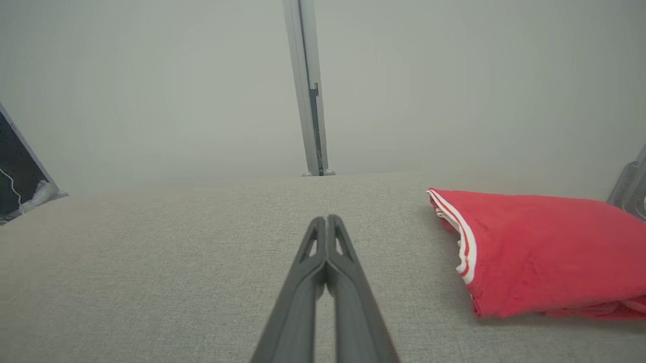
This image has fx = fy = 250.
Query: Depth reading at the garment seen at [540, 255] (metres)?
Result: around 0.211 m
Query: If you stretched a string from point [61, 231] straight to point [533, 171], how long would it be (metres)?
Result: around 1.203 m
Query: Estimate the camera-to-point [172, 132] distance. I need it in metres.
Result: around 0.789 m
